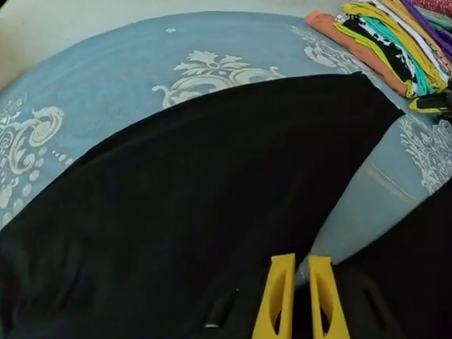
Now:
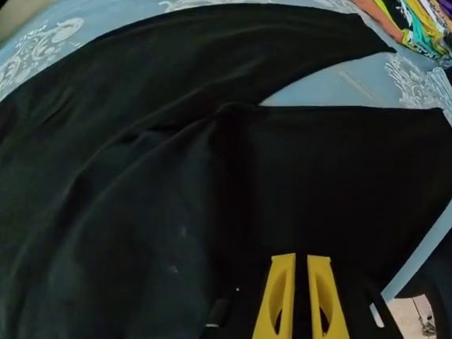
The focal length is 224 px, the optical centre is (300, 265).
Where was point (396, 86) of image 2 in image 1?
[415, 164]
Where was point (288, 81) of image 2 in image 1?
[330, 209]
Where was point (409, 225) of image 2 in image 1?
[448, 333]
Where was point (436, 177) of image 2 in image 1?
out of view
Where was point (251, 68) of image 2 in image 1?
[291, 202]
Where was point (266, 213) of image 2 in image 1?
out of view
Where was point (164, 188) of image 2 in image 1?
out of view
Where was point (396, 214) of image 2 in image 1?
[439, 329]
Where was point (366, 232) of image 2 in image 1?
out of view
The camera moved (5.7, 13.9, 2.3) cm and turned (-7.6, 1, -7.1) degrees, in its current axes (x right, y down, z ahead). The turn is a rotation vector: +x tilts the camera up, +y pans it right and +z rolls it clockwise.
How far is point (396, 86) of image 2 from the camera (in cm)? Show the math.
Same point in image 1: (415, 164)
Lens distortion: too large to triangulate
Depth by eye: about 34.1 cm
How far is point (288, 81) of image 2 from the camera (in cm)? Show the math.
Same point in image 1: (330, 209)
Lens distortion: too large to triangulate
Depth by eye: about 23.1 cm
